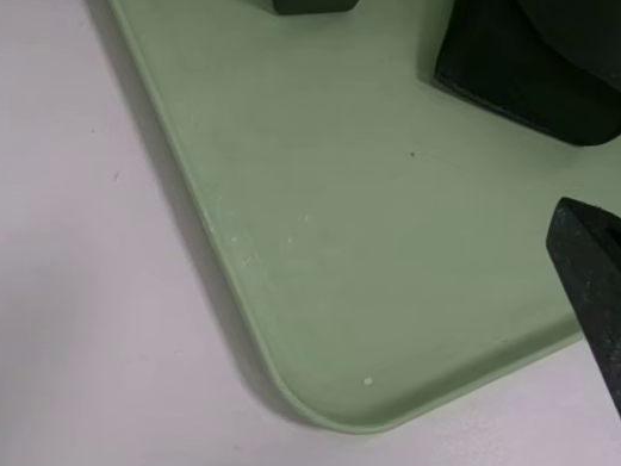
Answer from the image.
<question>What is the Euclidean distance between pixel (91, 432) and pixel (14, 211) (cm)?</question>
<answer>The distance is about 8.2 cm.</answer>
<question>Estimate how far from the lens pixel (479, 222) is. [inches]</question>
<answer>Around 12.0 in.</answer>
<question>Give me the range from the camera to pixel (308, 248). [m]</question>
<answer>Somewhere near 0.284 m.</answer>
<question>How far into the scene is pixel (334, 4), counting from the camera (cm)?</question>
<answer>Around 30.2 cm.</answer>
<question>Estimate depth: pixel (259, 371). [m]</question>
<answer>About 0.272 m.</answer>
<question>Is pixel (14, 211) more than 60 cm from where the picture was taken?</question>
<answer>no</answer>
